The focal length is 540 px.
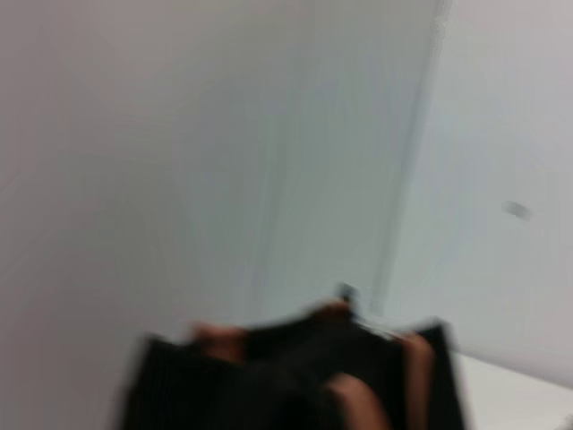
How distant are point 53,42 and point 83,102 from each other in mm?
54

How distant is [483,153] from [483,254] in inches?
6.84

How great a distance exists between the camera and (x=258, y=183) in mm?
681

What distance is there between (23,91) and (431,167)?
2.346 ft

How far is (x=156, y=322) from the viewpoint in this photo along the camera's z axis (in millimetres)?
621

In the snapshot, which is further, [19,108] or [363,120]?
[363,120]

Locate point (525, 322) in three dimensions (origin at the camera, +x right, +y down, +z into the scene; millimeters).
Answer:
(413, 176, 926)

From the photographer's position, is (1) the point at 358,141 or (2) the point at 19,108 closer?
(2) the point at 19,108

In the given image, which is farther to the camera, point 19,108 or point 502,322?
point 502,322

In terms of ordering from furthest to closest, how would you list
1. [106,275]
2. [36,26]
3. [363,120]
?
[363,120] → [106,275] → [36,26]

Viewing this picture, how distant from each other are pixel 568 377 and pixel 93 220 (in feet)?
2.60

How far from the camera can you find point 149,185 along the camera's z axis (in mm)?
554

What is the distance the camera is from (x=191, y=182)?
594 millimetres

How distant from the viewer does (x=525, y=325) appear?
36.48 inches

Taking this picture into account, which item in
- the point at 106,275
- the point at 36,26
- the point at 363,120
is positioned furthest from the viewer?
the point at 363,120

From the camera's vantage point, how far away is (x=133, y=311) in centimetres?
59.0

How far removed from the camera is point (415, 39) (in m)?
0.86

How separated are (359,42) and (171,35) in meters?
0.33

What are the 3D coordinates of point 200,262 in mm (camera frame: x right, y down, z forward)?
(-94, 53, 644)

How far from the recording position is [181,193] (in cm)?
58.8

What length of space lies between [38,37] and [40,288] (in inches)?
8.65

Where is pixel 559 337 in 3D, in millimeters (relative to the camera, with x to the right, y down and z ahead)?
(458, 197, 905)

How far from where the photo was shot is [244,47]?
59.0cm
